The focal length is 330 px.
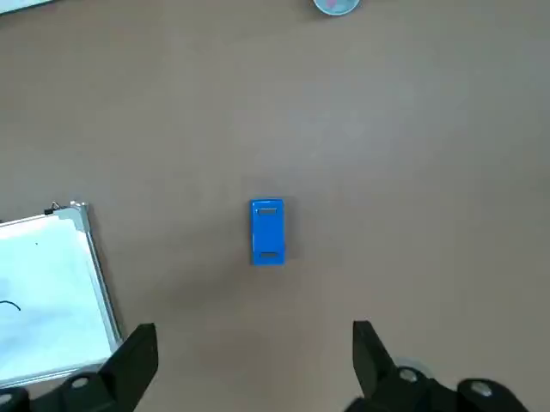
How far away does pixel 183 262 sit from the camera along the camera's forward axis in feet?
1.91

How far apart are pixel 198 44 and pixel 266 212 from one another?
0.30 m

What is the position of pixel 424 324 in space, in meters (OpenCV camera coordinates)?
(0.265, 0.209, 0.588)

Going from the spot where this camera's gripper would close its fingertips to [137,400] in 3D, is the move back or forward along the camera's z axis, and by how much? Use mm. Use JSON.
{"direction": "back", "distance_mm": 38}

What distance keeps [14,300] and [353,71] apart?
27.96 inches

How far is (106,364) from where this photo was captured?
0.357ft

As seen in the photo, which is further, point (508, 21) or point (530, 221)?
point (530, 221)

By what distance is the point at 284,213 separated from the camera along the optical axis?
0.57 meters

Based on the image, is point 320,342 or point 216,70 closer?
point 216,70

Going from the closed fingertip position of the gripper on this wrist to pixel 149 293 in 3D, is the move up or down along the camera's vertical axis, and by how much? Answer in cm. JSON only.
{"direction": "down", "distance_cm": 9.8}

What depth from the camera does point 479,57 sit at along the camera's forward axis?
537 millimetres

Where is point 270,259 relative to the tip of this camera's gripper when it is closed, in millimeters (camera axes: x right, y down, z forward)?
(-1, 31, 392)

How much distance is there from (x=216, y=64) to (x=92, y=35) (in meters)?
0.21

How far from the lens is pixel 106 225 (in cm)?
57.8

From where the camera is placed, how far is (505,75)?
540 millimetres

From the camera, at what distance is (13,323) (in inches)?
23.29

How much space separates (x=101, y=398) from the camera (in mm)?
90

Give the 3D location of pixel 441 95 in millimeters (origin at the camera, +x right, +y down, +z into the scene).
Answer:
(272, -185, 545)

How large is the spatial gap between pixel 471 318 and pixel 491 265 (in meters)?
0.10

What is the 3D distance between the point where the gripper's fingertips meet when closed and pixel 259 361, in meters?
0.50

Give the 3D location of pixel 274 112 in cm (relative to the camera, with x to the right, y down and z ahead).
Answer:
(-0.3, -15.9, 55.2)

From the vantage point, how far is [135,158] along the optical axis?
565 mm

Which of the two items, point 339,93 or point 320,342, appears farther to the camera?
point 320,342

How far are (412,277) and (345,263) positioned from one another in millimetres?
119

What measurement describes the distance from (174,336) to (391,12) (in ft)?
2.18
